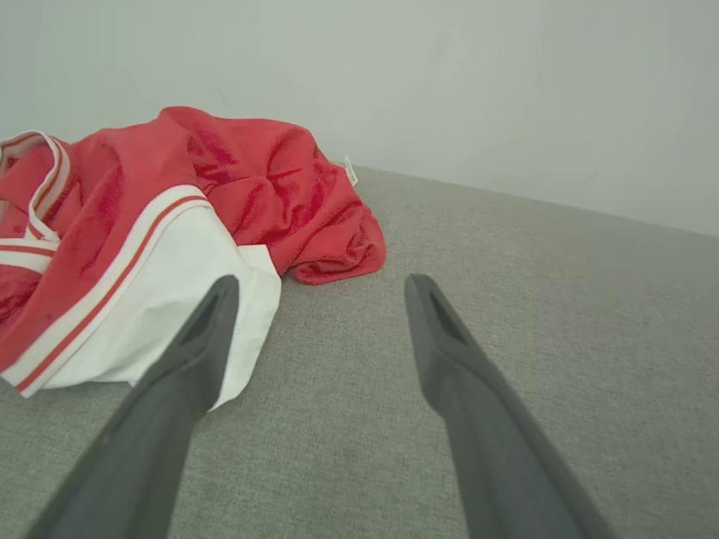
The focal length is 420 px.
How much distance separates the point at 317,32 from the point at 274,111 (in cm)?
12.8

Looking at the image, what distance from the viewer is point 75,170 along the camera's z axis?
0.251m

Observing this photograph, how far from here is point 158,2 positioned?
1.924ft

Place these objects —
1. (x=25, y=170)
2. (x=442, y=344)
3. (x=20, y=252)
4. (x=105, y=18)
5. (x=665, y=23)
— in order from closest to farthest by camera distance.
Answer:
1. (x=442, y=344)
2. (x=20, y=252)
3. (x=25, y=170)
4. (x=665, y=23)
5. (x=105, y=18)

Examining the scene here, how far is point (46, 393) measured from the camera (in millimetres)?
192

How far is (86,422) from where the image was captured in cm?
18.5

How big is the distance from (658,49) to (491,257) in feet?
1.468

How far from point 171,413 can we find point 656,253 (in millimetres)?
440

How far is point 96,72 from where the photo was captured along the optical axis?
64.3 cm

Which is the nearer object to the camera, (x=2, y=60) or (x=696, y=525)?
(x=696, y=525)

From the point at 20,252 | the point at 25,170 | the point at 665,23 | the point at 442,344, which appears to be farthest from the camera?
the point at 665,23

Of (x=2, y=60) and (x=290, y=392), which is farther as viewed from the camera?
(x=2, y=60)

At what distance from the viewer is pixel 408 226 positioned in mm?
361

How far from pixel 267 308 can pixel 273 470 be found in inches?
2.95

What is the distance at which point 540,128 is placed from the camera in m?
0.620

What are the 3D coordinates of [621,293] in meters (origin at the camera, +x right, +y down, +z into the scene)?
(0.193, 0.018, 0.321)

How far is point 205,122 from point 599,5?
532mm

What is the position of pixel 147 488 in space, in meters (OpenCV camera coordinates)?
(-0.033, 0.034, 0.060)

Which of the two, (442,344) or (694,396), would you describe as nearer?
(442,344)

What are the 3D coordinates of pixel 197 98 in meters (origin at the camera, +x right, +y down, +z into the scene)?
(-0.259, -0.274, 0.646)

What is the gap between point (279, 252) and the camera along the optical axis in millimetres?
263

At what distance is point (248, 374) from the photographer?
7.69 inches

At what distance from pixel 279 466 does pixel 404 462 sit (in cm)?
5.9
